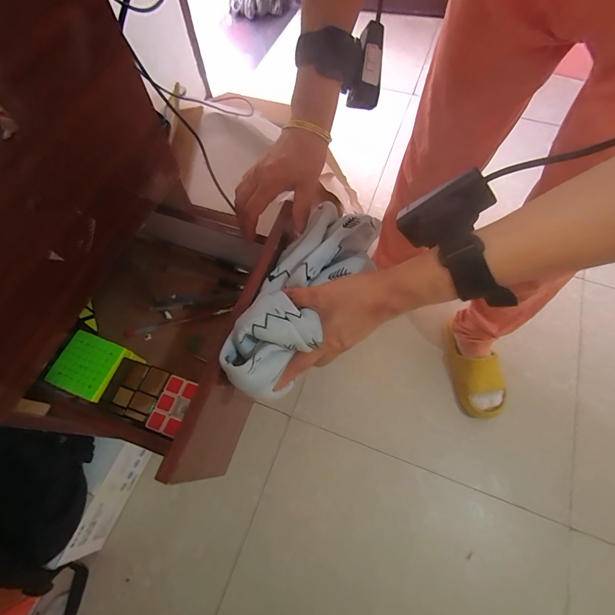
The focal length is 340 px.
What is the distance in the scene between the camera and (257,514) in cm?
71.4

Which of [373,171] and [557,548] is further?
[373,171]

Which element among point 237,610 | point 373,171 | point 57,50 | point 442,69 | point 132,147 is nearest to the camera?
point 57,50

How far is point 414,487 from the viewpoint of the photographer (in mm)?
737

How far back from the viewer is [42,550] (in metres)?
0.515

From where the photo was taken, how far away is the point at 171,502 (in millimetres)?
721

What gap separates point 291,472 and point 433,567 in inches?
13.08

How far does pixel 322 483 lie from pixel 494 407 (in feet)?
1.358

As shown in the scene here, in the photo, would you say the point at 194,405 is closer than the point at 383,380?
Yes

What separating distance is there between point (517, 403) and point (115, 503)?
0.882 m

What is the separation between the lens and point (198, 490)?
736 millimetres

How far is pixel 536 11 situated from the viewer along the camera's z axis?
0.358m

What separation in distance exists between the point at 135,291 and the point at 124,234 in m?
0.168

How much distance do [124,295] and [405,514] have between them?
0.691m

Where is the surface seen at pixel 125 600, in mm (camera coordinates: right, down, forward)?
(-347, 559, 644)

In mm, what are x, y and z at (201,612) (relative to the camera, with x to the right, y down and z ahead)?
(-201, 579, 645)

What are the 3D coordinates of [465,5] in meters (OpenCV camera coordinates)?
(0.177, -0.340, 0.388)

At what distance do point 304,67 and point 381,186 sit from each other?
78.9cm

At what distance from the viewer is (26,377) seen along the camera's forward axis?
262 millimetres

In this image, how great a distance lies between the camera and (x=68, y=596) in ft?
2.093

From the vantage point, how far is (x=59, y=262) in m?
0.260

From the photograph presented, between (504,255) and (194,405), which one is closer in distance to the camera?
(504,255)

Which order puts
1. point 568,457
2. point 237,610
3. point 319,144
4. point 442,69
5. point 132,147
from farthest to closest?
point 568,457 → point 237,610 → point 442,69 → point 319,144 → point 132,147
